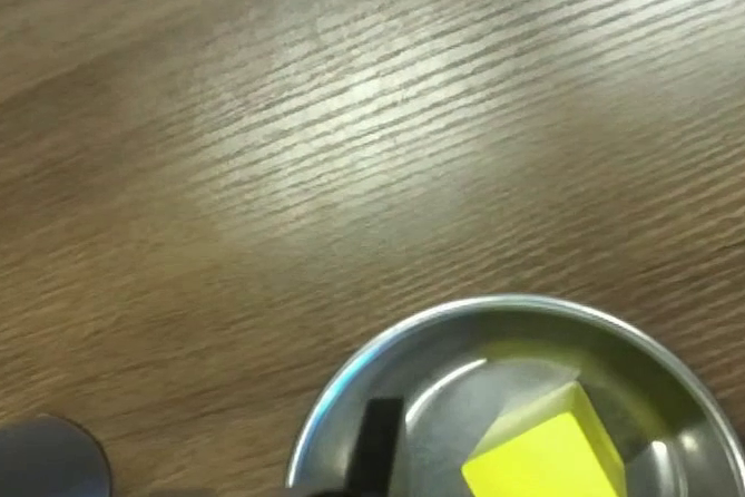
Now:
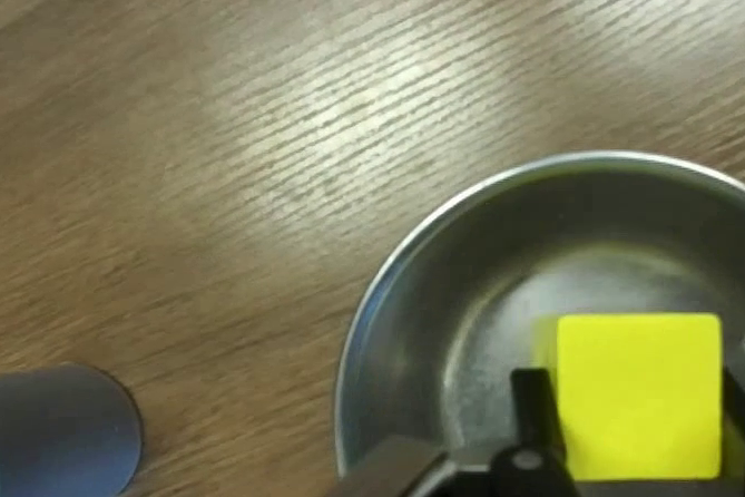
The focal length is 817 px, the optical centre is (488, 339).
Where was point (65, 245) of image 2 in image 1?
[49, 306]
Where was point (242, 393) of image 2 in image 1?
[204, 454]
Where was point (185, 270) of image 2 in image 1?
[159, 339]
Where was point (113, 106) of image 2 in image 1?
[102, 184]
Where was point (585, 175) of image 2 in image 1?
[515, 311]
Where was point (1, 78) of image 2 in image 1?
[0, 149]
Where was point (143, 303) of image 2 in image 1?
[118, 365]
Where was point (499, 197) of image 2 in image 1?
[439, 323]
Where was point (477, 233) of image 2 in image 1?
[420, 345]
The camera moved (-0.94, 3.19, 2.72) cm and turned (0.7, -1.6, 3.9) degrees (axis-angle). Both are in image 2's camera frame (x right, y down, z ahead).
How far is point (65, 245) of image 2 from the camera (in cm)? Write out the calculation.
Match in image 1: (49, 306)
Lens distortion: small
Without the rotation = (49, 306) rotated by (-0.7, 1.6, -3.9) degrees = (77, 345)
Disparity in y = 345 − 245 = 100 px
Pixels from centre = 345 − 339 = 6 px
Depth = (focal length × move down − pixels from centre × move ahead) / disparity = (817 × 3.19 − 6 × 2.72) / 100 = (2606.23 − 16.32) / 100 = 2589.91 / 100 = 25.9 cm
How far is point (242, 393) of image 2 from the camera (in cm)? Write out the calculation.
Match in image 1: (204, 454)
Lens distortion: small
Without the rotation = (204, 454) rotated by (-0.7, 1.6, -3.9) degrees = (238, 481)
Disparity in y = 481 − 393 = 88 px
Pixels from centre = 481 − 339 = 142 px
Depth = (focal length × move down − pixels from centre × move ahead) / disparity = (817 × 3.19 − 142 × 2.72) / 88 = (2606.23 − 386.24) / 88 = 2219.99 / 88 = 25.2 cm
